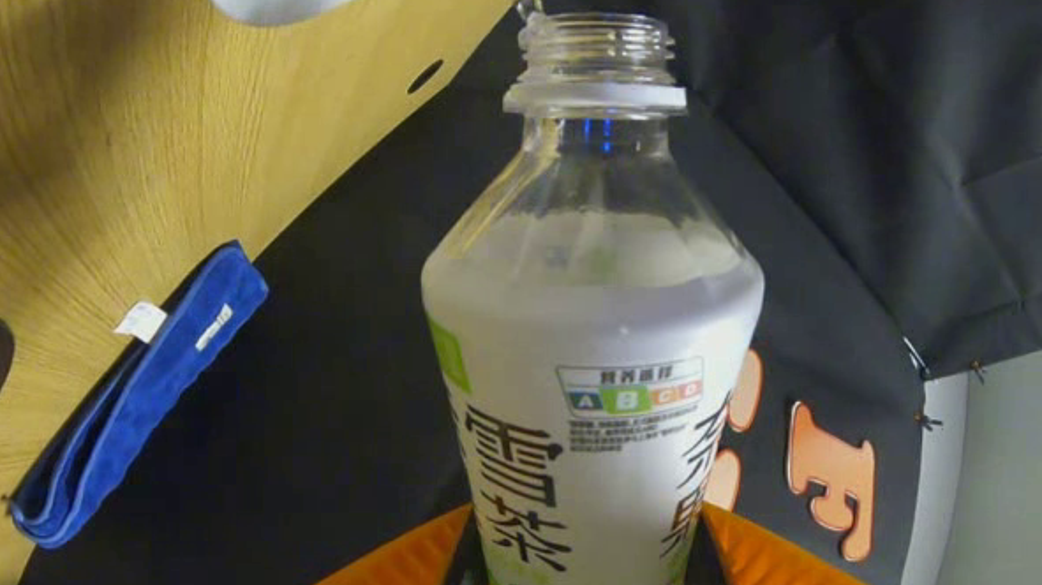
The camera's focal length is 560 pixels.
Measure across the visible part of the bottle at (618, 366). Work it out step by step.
True size: about 5.1 cm
Edges: (428, 318), (729, 394)
Size in pixels = sqrt((729 - 428)^2 + (394 - 318)^2) = 310 px
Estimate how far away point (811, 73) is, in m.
0.87
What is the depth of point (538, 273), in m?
0.08
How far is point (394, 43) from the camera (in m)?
0.42
